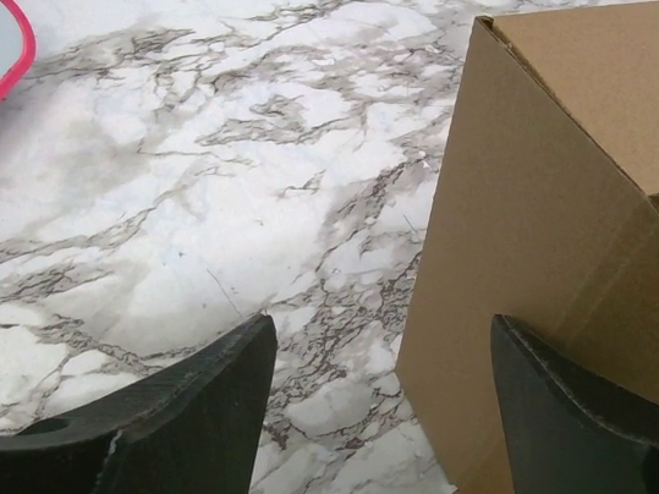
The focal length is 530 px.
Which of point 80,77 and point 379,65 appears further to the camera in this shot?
point 379,65

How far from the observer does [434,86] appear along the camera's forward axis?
1.236ft

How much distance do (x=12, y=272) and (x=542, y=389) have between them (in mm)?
255

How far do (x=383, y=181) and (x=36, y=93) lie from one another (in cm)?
20.4

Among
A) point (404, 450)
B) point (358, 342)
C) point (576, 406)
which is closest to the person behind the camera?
point (576, 406)

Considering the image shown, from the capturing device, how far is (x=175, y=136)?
12.74 inches

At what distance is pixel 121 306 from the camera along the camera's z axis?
26.4cm

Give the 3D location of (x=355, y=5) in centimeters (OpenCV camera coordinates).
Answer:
(2.1, -18.8, 41.6)

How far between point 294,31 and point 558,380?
1.163 feet

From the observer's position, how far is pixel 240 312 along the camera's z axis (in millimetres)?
268

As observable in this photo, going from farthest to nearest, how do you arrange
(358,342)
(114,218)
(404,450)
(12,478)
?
(114,218) → (358,342) → (404,450) → (12,478)

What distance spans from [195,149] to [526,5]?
0.323 meters

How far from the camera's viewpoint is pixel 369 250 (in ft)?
0.967

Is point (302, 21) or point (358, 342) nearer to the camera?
point (358, 342)

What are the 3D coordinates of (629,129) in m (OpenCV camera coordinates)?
(0.060, -0.024, 0.099)

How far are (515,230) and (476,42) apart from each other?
4.6 centimetres

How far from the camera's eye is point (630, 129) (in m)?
0.099

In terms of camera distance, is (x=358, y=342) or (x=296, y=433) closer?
(x=296, y=433)

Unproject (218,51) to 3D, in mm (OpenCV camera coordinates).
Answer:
(-72, -129, 367)

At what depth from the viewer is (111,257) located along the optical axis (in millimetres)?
277

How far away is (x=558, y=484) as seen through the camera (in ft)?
0.267

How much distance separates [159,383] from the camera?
100mm

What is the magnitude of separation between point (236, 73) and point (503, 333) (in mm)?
284
